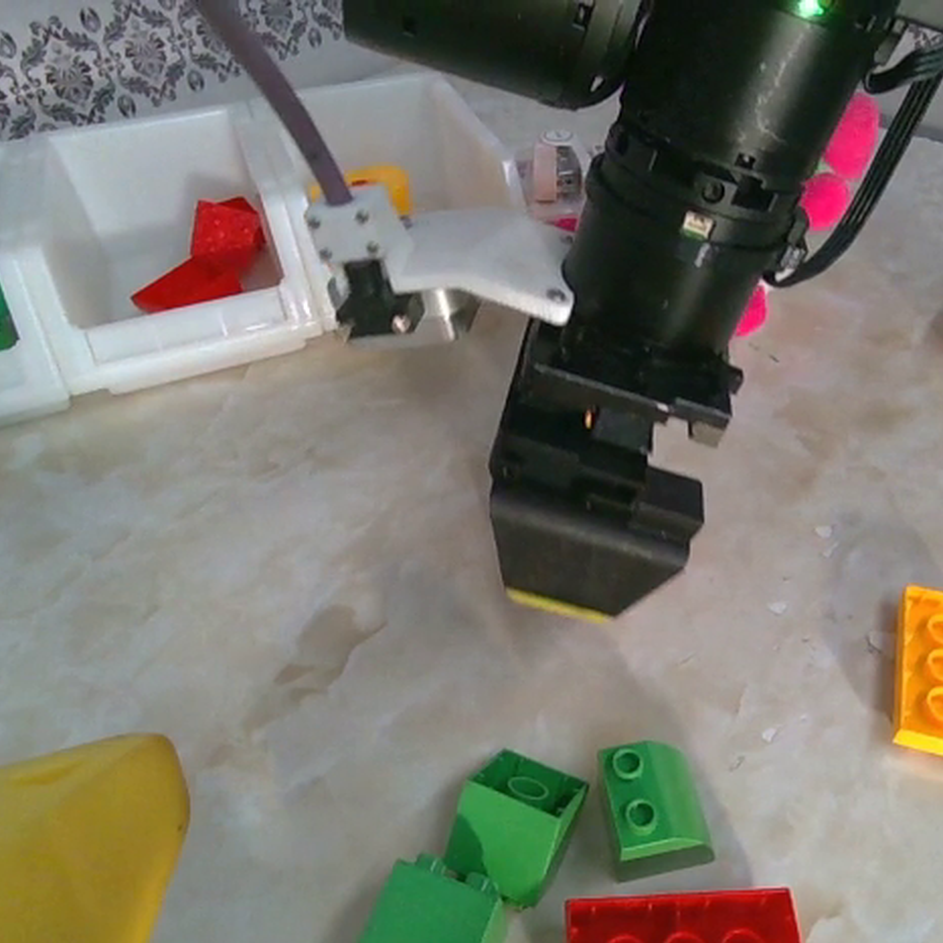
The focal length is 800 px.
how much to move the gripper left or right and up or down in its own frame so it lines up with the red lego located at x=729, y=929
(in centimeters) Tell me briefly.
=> It's 4.2 centimetres right and 13.3 centimetres down.
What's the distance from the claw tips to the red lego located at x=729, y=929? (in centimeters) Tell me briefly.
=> My estimate: 15.8 centimetres.
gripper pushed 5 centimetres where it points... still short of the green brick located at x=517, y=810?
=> yes
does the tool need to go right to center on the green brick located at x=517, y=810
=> no
